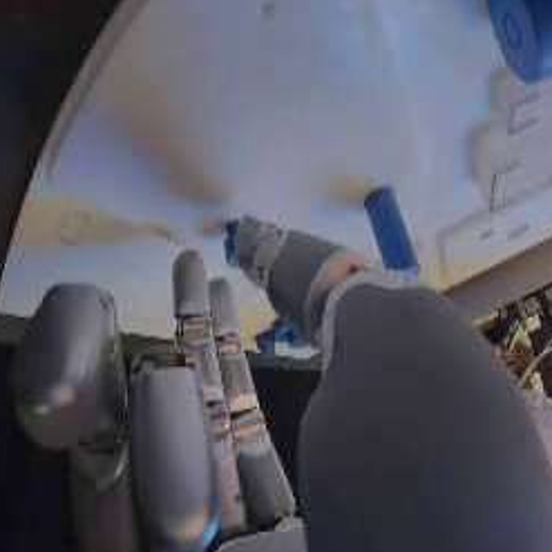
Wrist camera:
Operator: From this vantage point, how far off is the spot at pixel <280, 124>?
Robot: I'd say 11.4 cm.
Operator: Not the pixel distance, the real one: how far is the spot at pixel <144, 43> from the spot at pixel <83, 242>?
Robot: Looks like 8.8 cm.
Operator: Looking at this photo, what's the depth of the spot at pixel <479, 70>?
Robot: 10.5 cm from the camera.
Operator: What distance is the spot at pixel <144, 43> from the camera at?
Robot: Looks like 7.7 cm.
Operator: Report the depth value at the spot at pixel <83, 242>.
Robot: Approximately 13.3 cm.
